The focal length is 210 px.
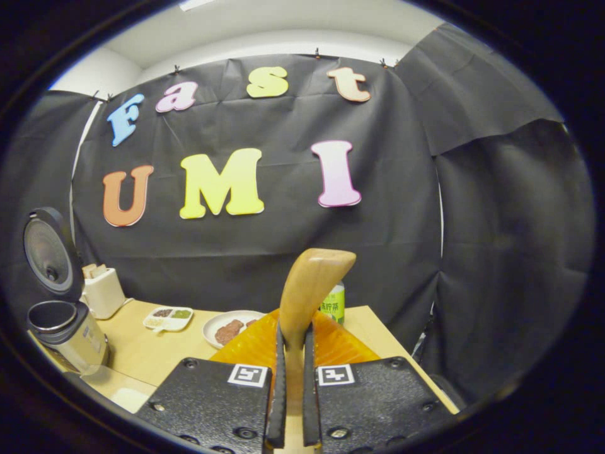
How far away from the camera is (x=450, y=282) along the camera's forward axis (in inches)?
26.48

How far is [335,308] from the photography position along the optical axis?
18.06 inches

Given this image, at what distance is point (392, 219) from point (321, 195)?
311 millimetres

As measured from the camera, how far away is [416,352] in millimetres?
818

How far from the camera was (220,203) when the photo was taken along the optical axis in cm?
75.9

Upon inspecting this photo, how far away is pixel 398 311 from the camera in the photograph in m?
0.757

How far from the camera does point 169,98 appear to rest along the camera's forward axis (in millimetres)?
692

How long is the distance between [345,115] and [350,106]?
0.075 m

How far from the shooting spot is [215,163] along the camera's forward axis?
765mm

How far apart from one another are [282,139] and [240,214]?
40.9 centimetres

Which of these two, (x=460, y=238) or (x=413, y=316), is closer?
(x=460, y=238)

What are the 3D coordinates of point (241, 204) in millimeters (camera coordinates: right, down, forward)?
(-243, -102, 773)

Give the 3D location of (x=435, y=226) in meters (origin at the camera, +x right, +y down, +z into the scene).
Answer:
(0.580, -0.008, 0.747)

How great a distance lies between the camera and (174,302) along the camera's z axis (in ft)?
2.282

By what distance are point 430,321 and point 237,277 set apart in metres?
0.958

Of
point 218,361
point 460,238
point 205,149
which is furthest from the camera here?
point 205,149
